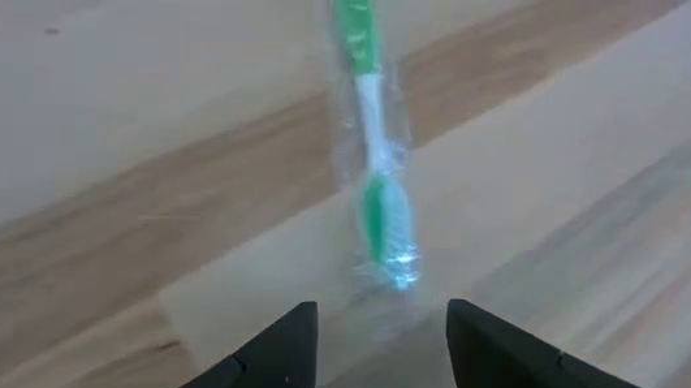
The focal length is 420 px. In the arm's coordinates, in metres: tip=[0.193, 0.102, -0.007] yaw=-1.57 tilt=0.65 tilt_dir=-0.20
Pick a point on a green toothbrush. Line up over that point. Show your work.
Green toothbrush: at (385, 203)
Spot straight below the gripper: (380, 315)
Offset right in the image ≈ 0.002 m
Offset up in the image ≈ 0.033 m
Image right, in the arm's axes = (cos(yaw), sin(yaw)) = (cos(-1.57), sin(-1.57)) = (0.001, -1.000)
Image up, in the arm's axes = (-sin(yaw), cos(yaw)) = (1.000, 0.001)
Move = offset right × image right + offset up × image up = 0.002 × (0.001, -1.000) + 0.033 × (1.000, 0.001) = (0.033, -0.002) m
Target = tip + move = (0.193, 0.102) + (0.033, -0.002) = (0.226, 0.100) m
Length of the move = √(0.033² + (-0.002)²) = 0.033 m
Lined up before moving (within 0.02 m)? 0.033 ≥ 0.02, so no
